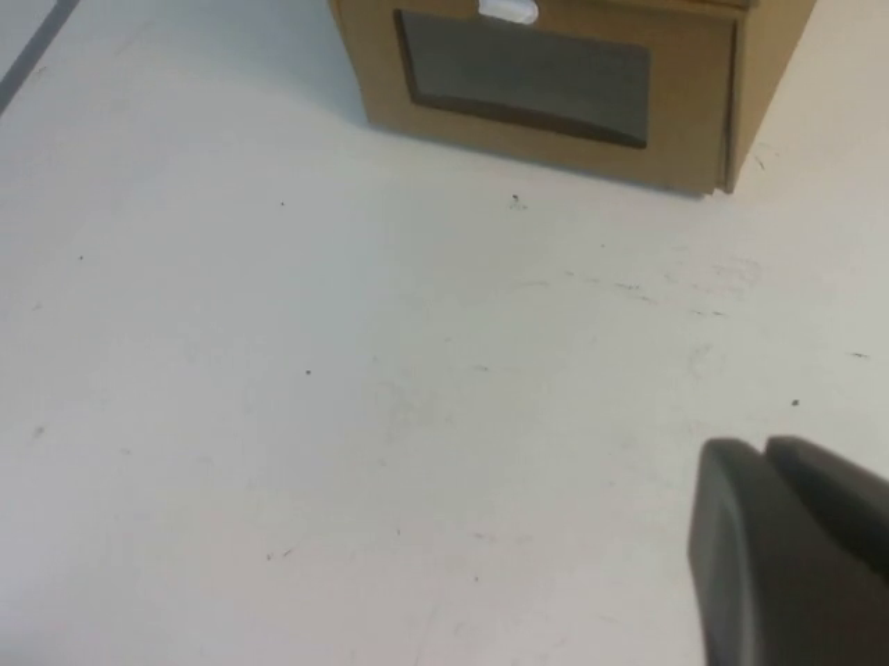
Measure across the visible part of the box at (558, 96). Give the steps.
Actual size ≈ 27.7 cm
Opposite edges: (363, 96), (771, 96)
Size in the image = 771 − 363 = 408 px
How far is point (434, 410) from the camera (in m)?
0.516
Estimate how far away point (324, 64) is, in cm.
72.0
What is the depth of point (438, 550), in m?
0.466
